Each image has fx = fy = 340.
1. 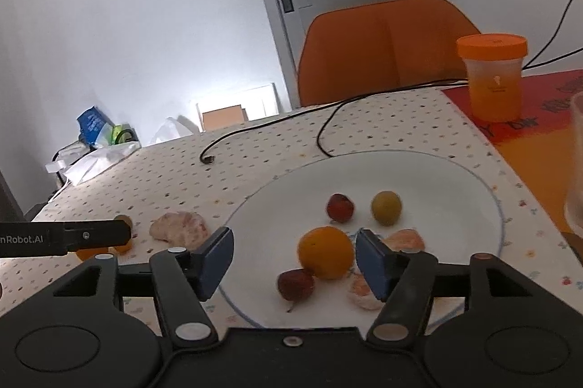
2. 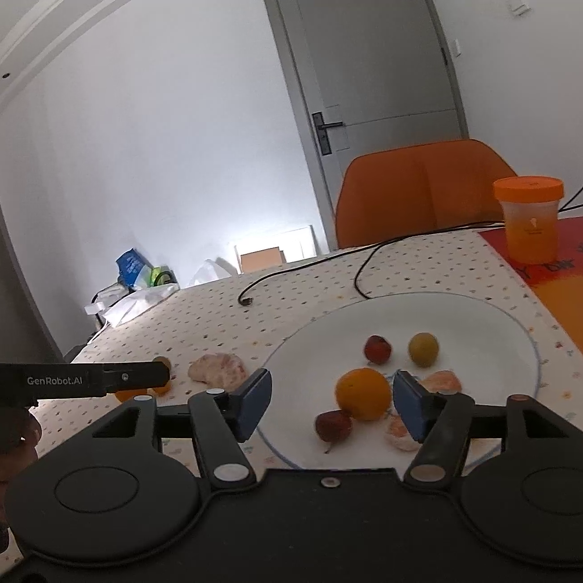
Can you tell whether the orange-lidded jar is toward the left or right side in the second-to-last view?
right
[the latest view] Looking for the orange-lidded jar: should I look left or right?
right
